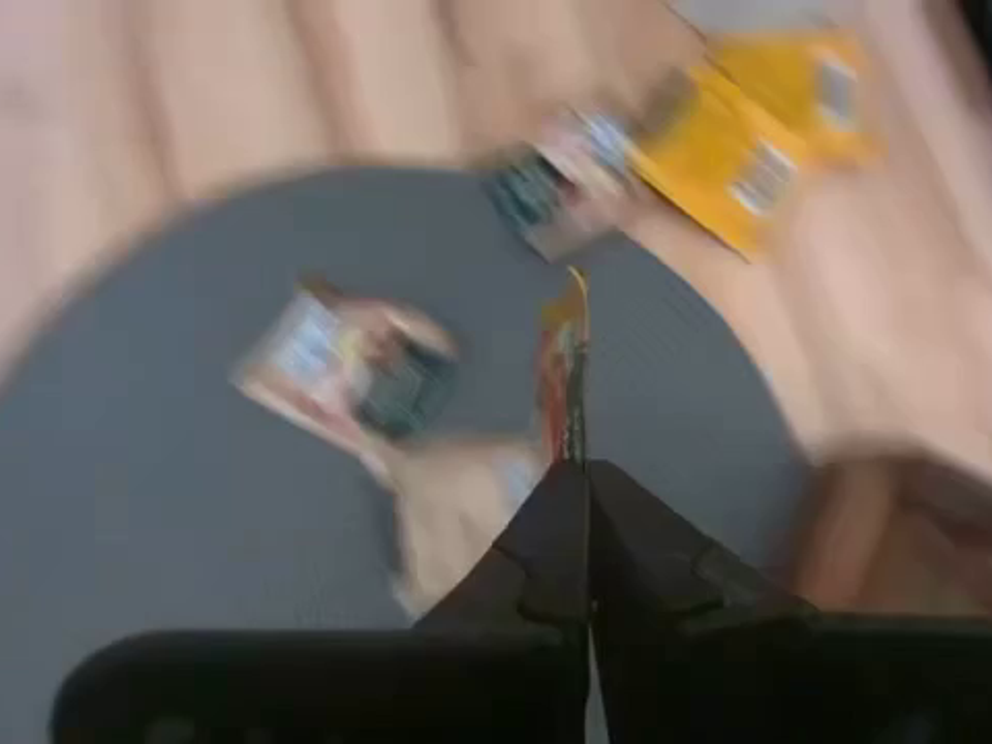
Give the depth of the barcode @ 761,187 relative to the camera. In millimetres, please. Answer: It's 298 millimetres away.
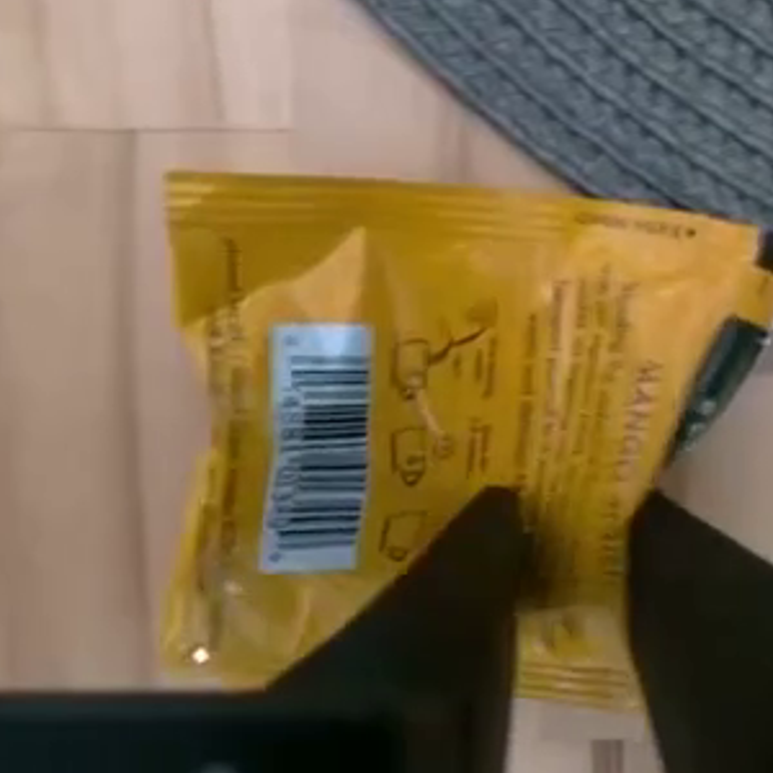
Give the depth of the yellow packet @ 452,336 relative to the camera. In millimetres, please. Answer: It's 85 millimetres away.
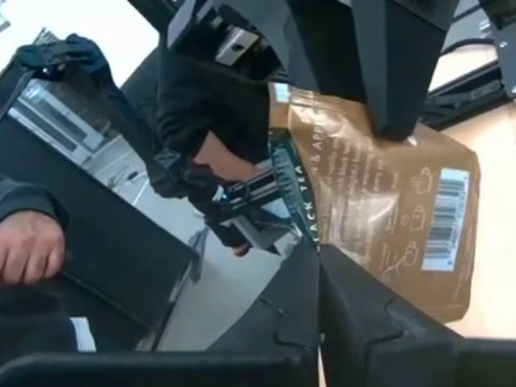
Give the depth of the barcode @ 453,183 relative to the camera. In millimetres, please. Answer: It's 128 millimetres away.
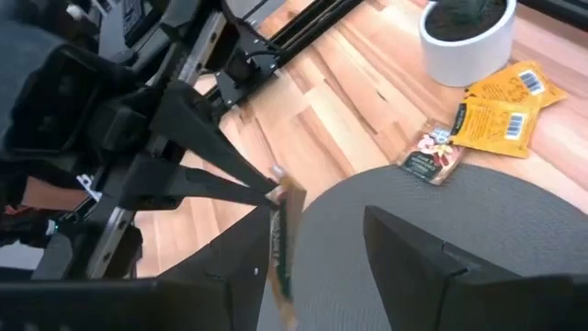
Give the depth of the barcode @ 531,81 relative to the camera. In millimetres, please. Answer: It's 322 millimetres away.
